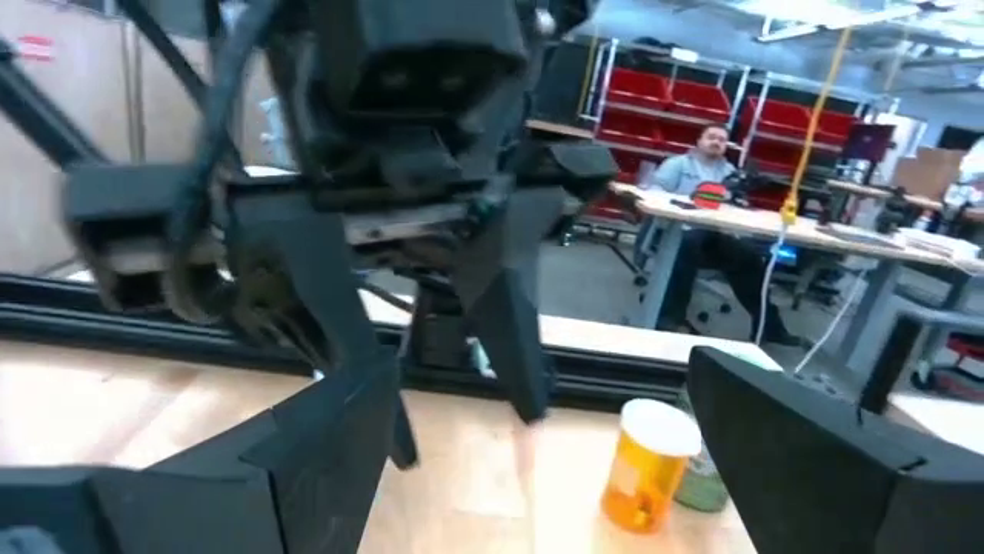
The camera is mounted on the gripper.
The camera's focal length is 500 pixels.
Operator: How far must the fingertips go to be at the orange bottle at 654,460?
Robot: The distance separating the orange bottle at 654,460 from the fingertips is 199 millimeters.
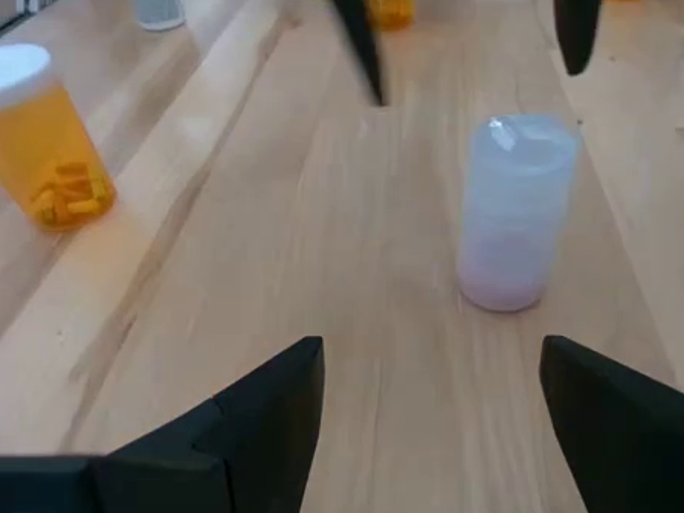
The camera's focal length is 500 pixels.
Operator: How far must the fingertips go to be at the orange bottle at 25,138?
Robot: The distance separating the orange bottle at 25,138 from the fingertips is 182 millimeters.
